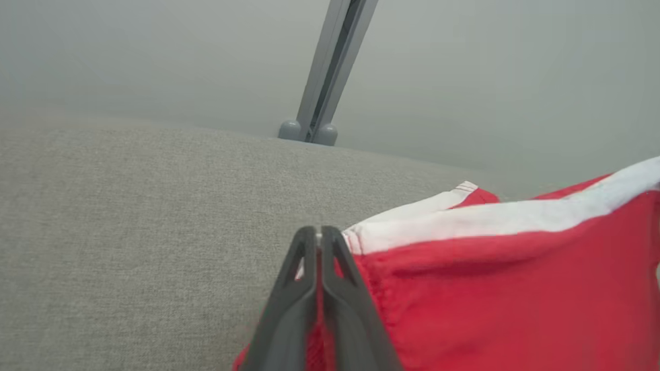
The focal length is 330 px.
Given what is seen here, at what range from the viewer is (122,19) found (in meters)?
0.450

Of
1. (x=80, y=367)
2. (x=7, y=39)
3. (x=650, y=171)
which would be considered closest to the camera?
(x=80, y=367)

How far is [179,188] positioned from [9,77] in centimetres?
47.3

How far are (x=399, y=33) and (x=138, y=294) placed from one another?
0.534m

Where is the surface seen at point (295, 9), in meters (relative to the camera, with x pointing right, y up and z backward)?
(-0.052, 0.258, -0.488)

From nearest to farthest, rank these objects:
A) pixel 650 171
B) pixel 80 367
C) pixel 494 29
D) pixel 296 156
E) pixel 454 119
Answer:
pixel 80 367
pixel 650 171
pixel 296 156
pixel 494 29
pixel 454 119

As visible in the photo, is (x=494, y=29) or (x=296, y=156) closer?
(x=296, y=156)

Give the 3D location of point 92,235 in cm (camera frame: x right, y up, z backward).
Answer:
(-13.4, -2.8, -18.2)

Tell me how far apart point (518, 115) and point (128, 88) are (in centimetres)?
73.7

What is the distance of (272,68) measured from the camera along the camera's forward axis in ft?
1.778

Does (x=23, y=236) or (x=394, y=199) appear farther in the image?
(x=394, y=199)

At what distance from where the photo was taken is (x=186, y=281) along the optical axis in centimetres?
17.8

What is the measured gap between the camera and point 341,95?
0.614m

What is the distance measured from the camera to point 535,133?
29.36 inches

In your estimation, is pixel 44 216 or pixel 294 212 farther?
pixel 294 212

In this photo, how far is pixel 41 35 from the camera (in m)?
0.442

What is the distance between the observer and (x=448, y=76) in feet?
2.030

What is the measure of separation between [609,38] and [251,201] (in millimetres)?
733

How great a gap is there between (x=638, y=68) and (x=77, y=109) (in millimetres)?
1045

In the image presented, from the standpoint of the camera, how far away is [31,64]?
18.33 inches

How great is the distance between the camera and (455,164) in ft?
2.551

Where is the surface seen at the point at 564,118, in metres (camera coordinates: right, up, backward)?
(0.509, 0.146, -0.727)

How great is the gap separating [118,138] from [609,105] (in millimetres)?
909
